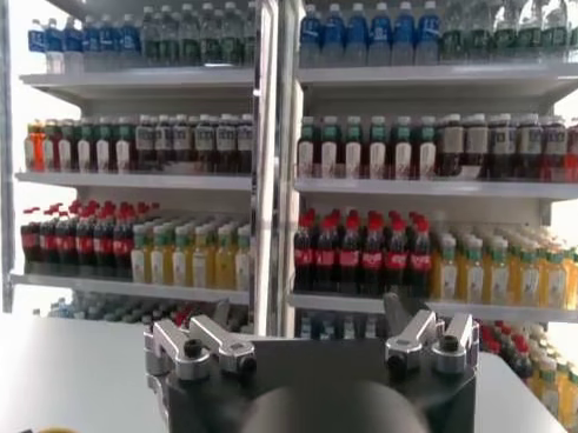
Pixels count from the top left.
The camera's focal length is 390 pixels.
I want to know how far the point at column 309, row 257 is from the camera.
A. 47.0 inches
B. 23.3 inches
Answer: A
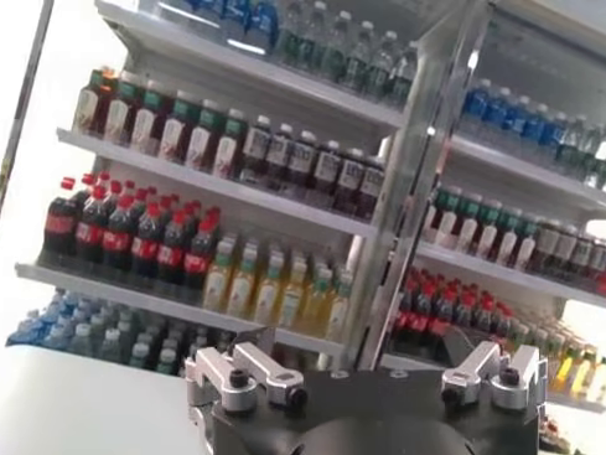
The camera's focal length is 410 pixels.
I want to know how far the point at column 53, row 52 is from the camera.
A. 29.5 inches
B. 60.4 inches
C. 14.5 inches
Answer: B
